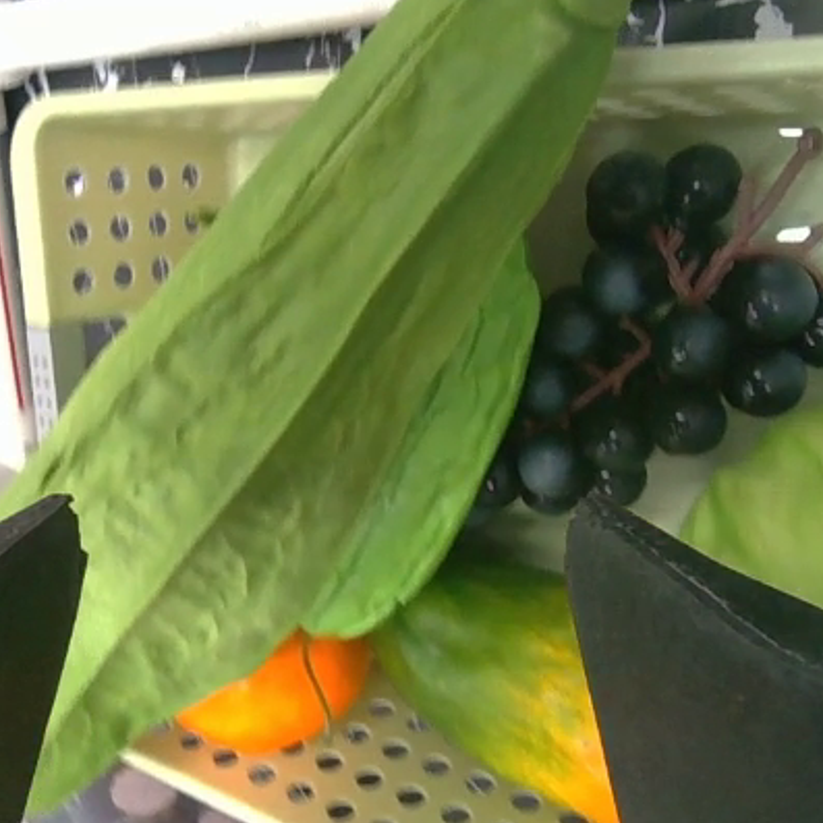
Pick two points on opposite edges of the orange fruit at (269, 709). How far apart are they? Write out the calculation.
True span: about 5.4 cm
Opposite edges: (218, 745), (364, 644)
Span in the image = sqrt((364 - 218)^2 + (745 - 644)^2) = 178 px
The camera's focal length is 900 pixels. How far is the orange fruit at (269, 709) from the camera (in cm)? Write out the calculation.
Distance = focal length * true span / span in the image = 900 * 5.4 / 178 = 27.3 cm
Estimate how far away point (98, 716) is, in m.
0.235
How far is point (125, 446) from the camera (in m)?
0.182
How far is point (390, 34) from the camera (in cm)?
14.8
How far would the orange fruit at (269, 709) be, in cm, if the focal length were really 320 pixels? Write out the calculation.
Distance = focal length * true span / span in the image = 320 * 5.4 / 178 = 9.7 cm
